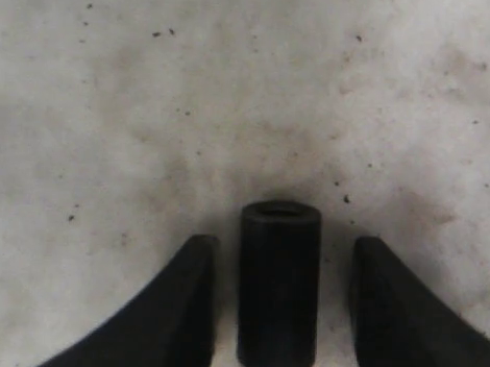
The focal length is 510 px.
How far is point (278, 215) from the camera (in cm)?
11.4
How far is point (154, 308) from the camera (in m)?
0.08
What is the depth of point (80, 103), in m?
0.13
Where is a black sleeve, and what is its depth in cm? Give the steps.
Pixel: (279, 300)
Edges: (237, 286), (319, 289)
Size in pixels = sqrt((319 - 237)^2 + (289 - 286)^2) = 82 px
Actual size ≈ 1.8 cm
Depth = focal length * actual size / size in pixels = 510 * 1.8 / 82 = 11.2 cm
